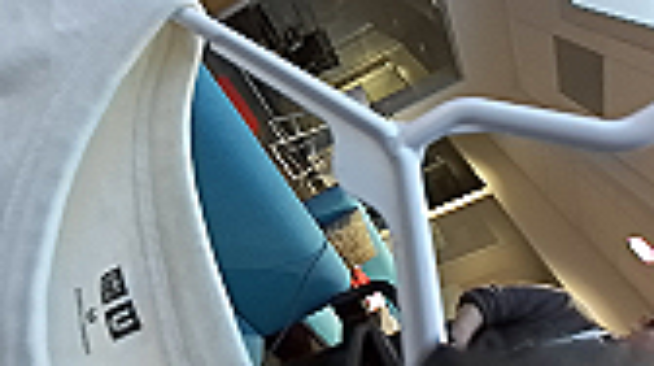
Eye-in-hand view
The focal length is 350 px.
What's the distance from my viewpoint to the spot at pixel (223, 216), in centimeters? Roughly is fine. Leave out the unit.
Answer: 82
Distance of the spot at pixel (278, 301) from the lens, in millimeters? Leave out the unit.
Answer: 988
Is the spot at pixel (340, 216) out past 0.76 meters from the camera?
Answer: Yes
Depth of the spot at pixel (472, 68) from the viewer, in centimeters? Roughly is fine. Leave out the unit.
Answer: 327
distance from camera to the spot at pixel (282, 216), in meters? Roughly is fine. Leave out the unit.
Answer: 0.87
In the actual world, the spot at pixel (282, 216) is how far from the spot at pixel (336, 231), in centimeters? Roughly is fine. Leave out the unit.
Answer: 92
